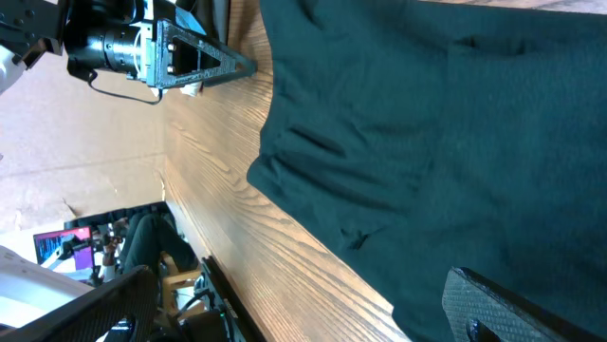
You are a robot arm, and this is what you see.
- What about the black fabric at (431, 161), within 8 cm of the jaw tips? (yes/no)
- No
